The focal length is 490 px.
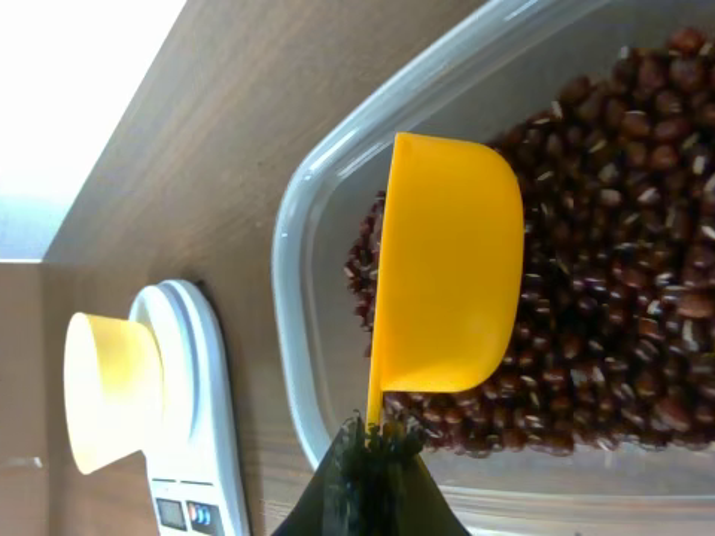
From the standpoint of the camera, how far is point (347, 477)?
70mm

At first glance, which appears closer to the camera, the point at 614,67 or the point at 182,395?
the point at 614,67

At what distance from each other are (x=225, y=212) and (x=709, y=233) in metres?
0.34

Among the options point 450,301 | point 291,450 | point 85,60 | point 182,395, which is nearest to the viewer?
point 450,301

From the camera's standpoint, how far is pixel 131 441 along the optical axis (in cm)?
35.6

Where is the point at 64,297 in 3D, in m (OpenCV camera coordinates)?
(-0.512, 0.051, 0.866)

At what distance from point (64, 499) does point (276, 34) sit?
0.87 meters

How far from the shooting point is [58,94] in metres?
0.56

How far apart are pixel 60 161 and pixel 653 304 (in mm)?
786

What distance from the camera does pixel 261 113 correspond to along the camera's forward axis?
1.122 feet

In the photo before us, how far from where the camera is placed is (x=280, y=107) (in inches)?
12.70

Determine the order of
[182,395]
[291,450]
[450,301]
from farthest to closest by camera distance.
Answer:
1. [182,395]
2. [291,450]
3. [450,301]

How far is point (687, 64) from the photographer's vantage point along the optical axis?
99mm

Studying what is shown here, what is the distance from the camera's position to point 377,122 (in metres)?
0.14

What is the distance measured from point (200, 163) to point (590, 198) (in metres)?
0.37

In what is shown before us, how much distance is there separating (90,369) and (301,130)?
27.6 cm

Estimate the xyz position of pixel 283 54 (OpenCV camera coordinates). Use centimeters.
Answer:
(-4.9, -14.2, 32.3)

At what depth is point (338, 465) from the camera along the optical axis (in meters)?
0.07

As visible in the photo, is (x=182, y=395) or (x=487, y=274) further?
(x=182, y=395)

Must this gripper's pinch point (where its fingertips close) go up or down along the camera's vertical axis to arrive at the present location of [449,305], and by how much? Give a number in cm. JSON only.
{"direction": "up", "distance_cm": 2.7}

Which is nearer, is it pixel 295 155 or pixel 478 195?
pixel 478 195

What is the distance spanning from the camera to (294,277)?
173 millimetres

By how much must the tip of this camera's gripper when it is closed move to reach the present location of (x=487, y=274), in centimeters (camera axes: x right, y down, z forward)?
(2.4, -3.3, 0.8)

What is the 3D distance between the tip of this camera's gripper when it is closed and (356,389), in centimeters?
7.7

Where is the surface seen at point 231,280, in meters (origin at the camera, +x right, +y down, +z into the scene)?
(-0.095, 0.010, 0.373)

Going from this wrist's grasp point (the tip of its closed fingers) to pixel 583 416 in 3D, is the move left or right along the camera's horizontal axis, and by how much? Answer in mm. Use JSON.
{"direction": "right", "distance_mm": 53}

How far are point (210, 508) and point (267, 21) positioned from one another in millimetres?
346
